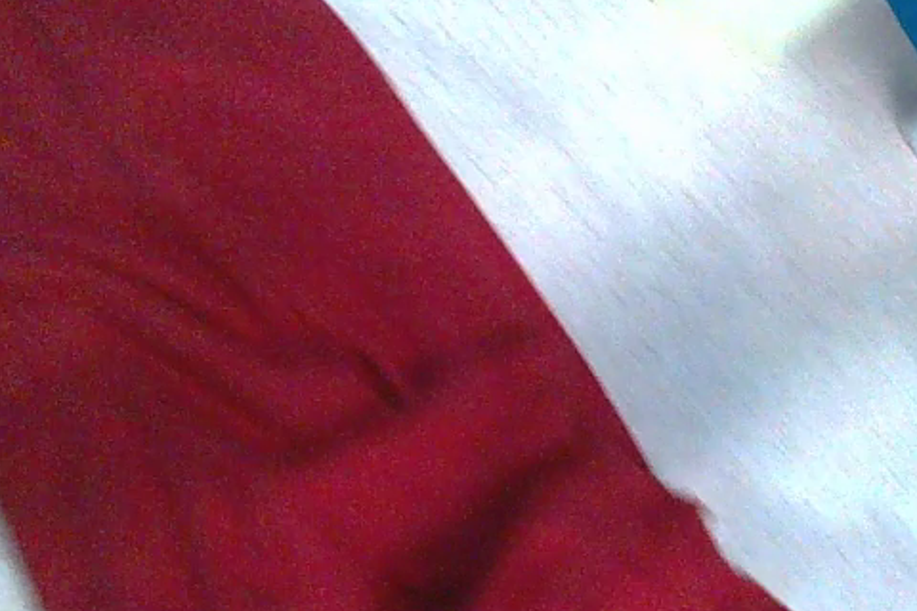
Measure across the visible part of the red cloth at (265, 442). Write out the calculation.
Actual size ≈ 21.5 cm
Opposite edges: (46, 608), (511, 257)
Apparent size = √((511 − 46)² + (608 − 257)²) = 583 px
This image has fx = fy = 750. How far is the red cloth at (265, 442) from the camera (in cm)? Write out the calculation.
Distance = focal length × actual size ÷ apparent size = 750 × 21.5 ÷ 583 = 27.7 cm
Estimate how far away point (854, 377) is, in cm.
41.5
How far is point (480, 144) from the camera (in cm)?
35.1
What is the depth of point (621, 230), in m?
0.37
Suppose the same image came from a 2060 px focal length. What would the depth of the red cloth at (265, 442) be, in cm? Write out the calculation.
Distance = focal length × actual size ÷ apparent size = 2060 × 21.5 ÷ 583 = 76.0 cm
